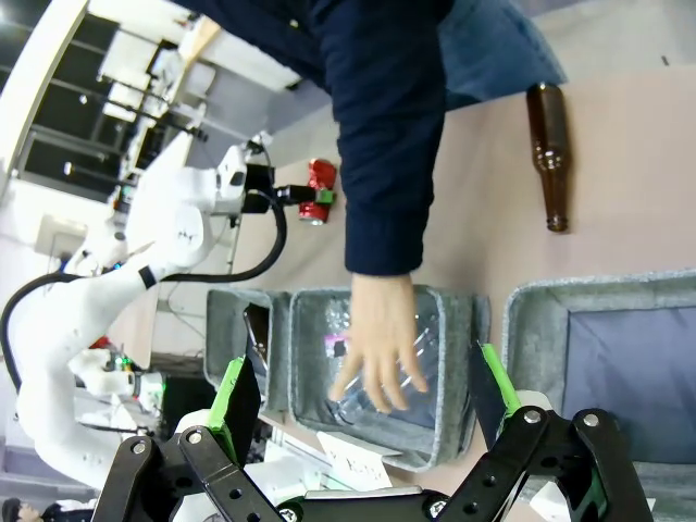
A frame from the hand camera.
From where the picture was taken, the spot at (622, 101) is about 384 millimeters away.
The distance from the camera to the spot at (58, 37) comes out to 3075 millimeters.
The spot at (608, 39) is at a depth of 1108 millimeters.
